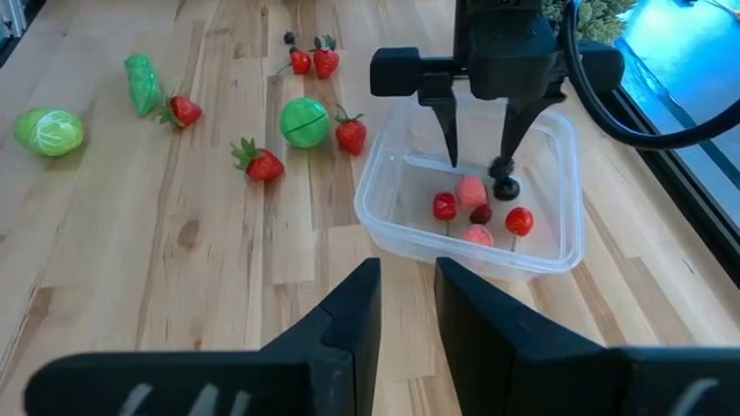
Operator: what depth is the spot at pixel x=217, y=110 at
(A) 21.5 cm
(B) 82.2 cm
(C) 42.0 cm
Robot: C
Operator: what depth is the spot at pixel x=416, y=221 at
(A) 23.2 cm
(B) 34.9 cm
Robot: B
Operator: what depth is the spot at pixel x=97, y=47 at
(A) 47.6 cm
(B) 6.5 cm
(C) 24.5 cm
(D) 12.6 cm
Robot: A
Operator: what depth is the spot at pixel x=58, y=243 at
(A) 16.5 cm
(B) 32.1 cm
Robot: B
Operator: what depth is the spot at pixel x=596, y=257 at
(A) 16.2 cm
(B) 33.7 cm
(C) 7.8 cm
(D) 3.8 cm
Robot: B
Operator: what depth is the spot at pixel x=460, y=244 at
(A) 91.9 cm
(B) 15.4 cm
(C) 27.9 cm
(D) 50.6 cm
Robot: C
